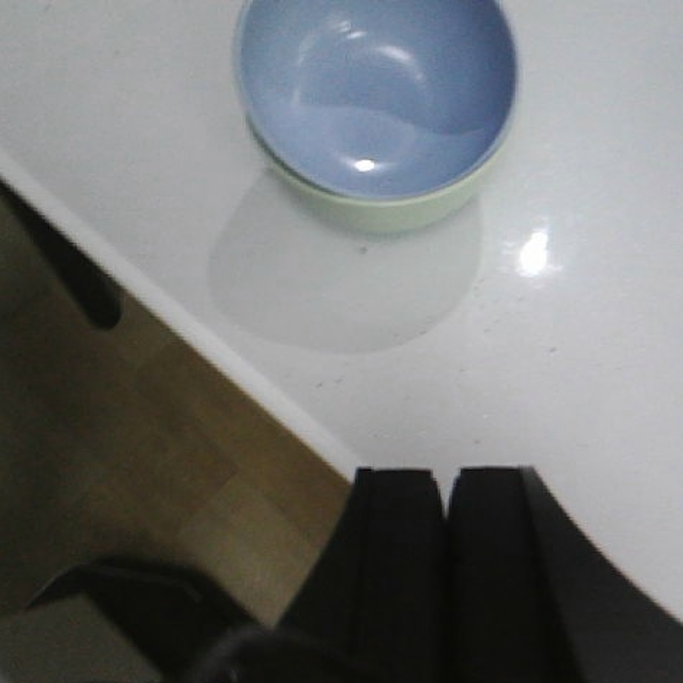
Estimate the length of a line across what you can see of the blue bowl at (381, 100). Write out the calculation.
True size ≈ 12.8 cm
Opposite edges: (243, 100), (513, 100)
Size in the image = 513 - 243 = 270 px
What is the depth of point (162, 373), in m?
1.19
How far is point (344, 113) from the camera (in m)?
0.39
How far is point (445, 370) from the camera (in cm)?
35.0
